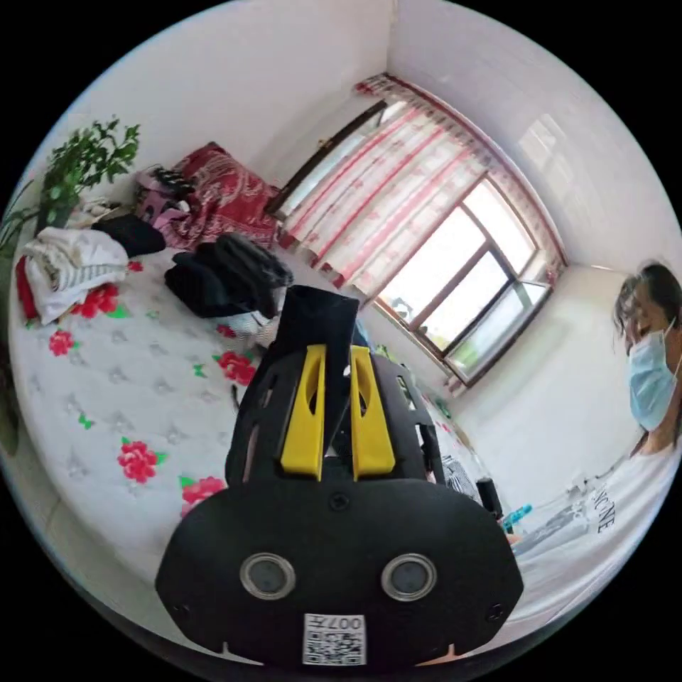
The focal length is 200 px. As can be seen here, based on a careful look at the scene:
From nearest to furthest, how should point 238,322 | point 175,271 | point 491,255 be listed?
point 175,271 < point 238,322 < point 491,255

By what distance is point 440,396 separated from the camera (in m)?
2.756

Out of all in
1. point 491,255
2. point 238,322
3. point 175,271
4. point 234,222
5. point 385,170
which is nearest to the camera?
point 175,271

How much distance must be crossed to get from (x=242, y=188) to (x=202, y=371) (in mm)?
1440

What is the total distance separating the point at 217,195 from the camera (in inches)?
37.13

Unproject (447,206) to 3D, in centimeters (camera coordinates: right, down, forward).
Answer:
(128.6, -173.3, 191.9)

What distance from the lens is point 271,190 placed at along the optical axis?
147.6 cm

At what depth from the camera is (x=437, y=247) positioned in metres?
2.293

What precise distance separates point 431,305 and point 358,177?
1.912 m

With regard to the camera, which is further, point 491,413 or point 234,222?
point 491,413

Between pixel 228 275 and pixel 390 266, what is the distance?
1.967 meters

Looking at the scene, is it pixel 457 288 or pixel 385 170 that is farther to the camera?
pixel 457 288

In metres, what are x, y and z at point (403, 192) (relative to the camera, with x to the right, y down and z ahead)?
(0.676, -1.736, 1.813)

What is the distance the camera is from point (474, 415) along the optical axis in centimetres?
227.3

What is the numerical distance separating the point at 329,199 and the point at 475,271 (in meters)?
2.212

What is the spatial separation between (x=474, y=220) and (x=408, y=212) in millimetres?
1101

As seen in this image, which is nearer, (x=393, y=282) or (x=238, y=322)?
(x=238, y=322)

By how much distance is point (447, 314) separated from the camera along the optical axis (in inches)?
106.46

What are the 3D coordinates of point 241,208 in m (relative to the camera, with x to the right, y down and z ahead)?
(-0.830, -1.115, 1.267)

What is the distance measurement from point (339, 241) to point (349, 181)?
74.4 cm

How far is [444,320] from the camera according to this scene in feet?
9.012

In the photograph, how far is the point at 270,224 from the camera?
5.914 ft

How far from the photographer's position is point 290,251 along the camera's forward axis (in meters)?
2.092
